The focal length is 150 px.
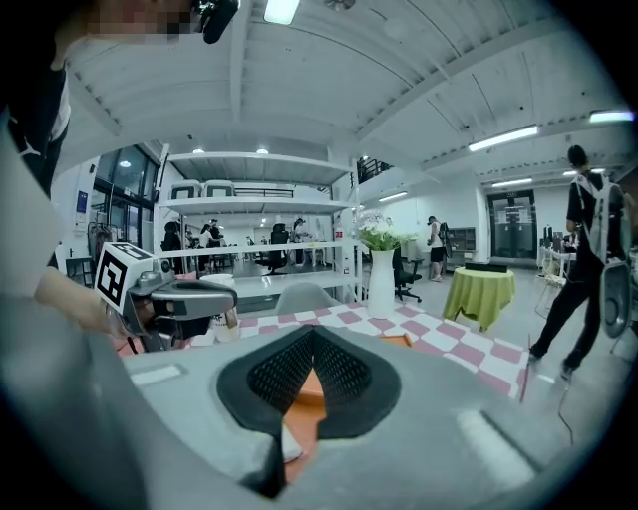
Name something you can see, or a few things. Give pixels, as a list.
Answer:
- orange box (302, 398)

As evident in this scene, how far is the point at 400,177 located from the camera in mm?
3995

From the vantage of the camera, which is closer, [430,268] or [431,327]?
[431,327]

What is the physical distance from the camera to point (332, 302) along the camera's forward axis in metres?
0.860

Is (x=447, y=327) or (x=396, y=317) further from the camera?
(x=396, y=317)

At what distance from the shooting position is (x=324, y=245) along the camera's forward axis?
149.5 centimetres

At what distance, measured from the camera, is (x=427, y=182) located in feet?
12.391

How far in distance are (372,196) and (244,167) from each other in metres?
5.024

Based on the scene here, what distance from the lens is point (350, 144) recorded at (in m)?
2.190

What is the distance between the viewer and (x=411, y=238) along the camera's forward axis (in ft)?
1.399

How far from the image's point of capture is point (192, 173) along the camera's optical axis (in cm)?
129.6

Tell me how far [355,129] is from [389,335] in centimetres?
294.8

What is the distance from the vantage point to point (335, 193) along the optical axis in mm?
2095

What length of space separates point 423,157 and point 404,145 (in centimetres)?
76.3

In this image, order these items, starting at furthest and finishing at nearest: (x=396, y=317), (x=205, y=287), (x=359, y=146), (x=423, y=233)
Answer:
(x=423, y=233) > (x=359, y=146) > (x=396, y=317) > (x=205, y=287)

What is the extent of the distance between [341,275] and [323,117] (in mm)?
2342

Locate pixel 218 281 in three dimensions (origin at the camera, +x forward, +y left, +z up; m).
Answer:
(0.345, 0.248, -0.076)

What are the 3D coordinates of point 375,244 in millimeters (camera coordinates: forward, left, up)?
(476, -196, 24)
